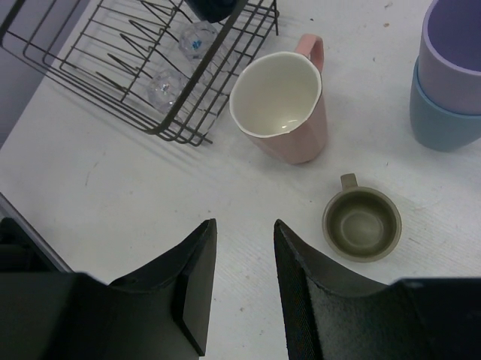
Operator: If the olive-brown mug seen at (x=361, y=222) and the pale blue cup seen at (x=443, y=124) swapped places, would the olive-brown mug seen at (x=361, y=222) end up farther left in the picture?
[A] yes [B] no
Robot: B
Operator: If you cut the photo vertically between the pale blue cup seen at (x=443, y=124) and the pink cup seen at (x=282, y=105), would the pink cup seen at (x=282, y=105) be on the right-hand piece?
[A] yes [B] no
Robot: B
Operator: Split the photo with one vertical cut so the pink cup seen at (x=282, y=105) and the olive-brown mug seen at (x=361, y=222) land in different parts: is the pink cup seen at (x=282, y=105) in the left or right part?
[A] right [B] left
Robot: B
